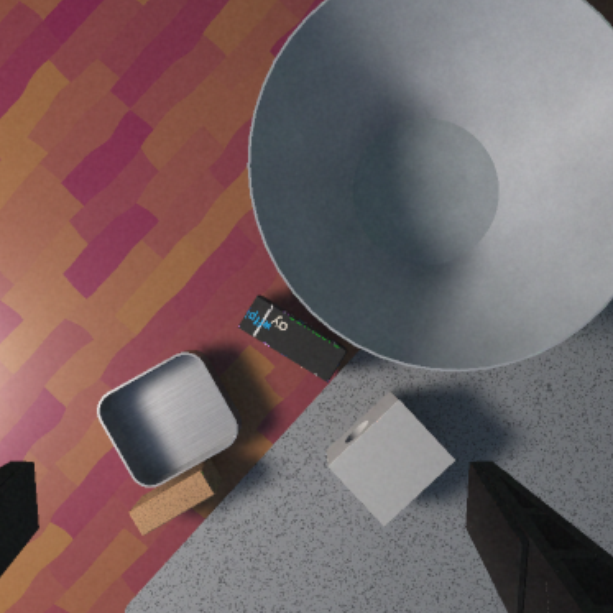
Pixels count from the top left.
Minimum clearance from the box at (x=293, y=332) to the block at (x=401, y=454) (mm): 38
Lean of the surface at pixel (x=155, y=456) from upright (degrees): 90
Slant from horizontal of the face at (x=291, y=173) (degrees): 54
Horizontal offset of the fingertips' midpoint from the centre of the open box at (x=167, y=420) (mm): 86
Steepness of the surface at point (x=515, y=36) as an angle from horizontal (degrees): 54
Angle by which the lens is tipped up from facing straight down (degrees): 0
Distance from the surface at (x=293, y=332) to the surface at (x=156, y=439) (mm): 129
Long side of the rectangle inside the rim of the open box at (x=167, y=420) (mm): 74
